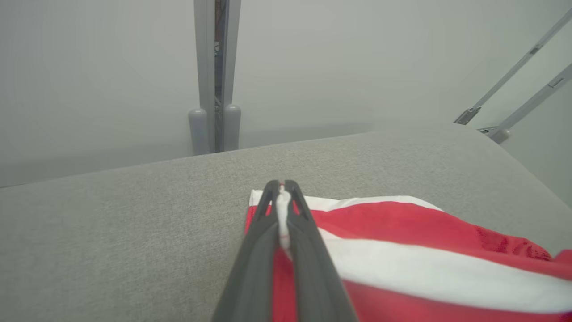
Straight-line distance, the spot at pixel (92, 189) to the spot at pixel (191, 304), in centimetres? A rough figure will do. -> Approximately 14 centimetres
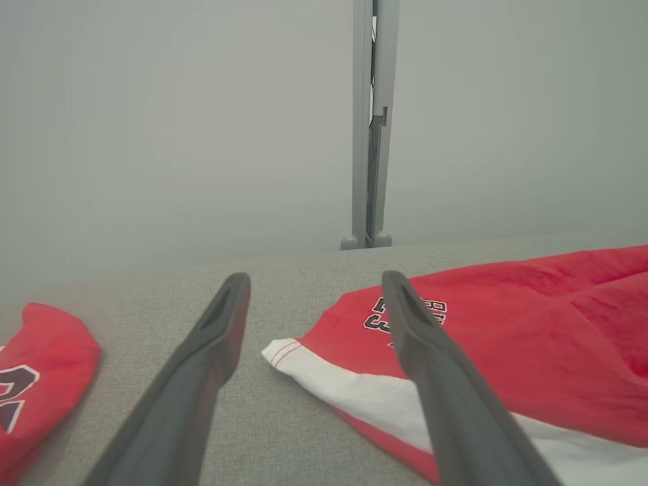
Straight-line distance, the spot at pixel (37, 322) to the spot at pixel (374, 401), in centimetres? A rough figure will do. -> Approximately 34 centimetres
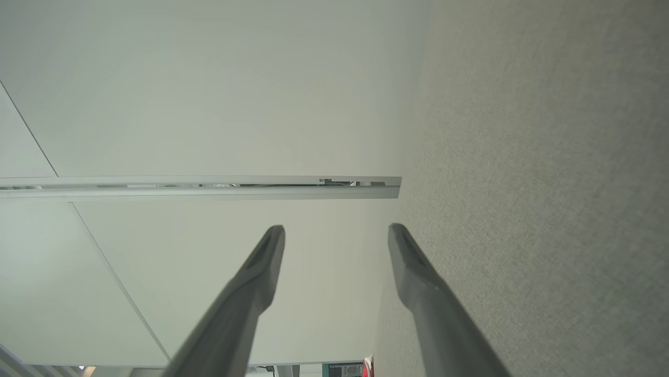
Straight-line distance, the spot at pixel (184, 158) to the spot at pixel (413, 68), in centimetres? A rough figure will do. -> Approximately 62 centimetres
